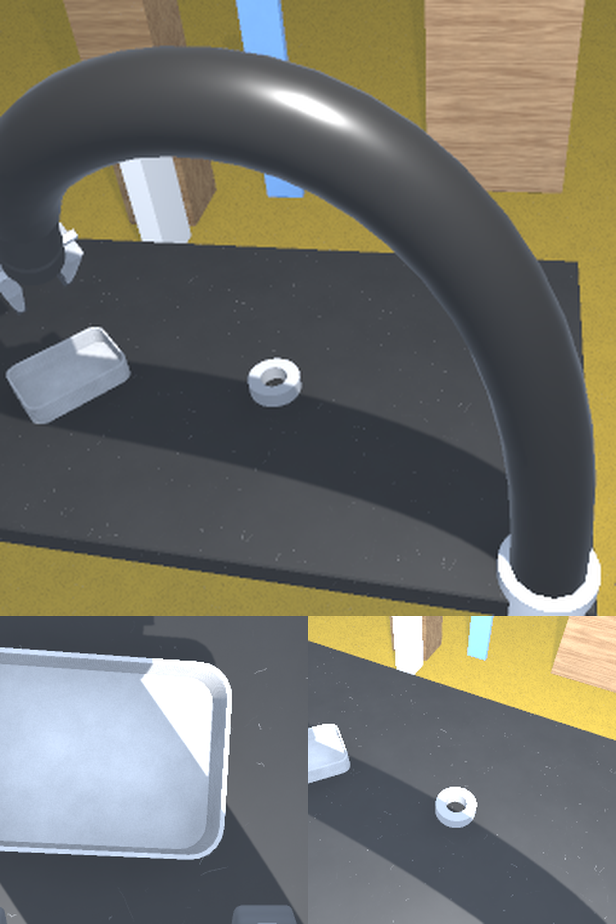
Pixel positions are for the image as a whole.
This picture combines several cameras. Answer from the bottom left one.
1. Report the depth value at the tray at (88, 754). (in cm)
approximately 27.6 centimeters
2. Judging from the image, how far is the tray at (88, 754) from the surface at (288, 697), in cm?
approximately 11.1 centimeters
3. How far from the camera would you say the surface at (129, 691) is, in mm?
approximately 281 millimeters
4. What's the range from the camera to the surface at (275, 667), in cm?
approximately 29.7 centimeters
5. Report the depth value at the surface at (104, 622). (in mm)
approximately 283 millimeters
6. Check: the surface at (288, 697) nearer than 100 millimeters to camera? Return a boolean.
false
